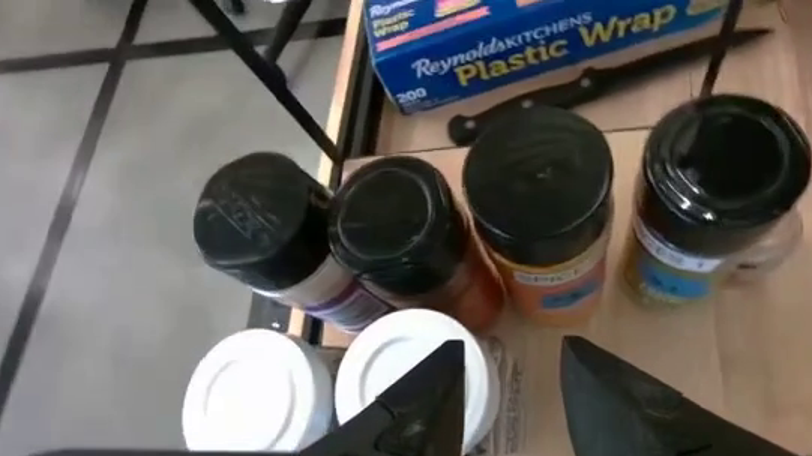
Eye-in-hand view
Query: What's the image-vertical offset of the black-lidded jar at <727, 159> from the gripper's line in the wrist camera, in cm?
Result: 3.9 up
Query: Determine the lateral and vertical displacement of the end effector required to align it with the white-lidded jar at <255, 407> in the tool frame. (in cm)
Result: 7.2 left; 2.8 down
Query: Say whether the seasoning jar at <539, 156> is less than 8 cm from the pincer tips. Return a boolean.
Result: True
Query: remaining fingertip advance to the white-lidded jar at <255, 407>, in cm? Digits only.
Result: 2.1
Query: The black-lidded jar at <727, 159>, left or right of the fingertips, and how much, in cm?
Result: 6.1 right
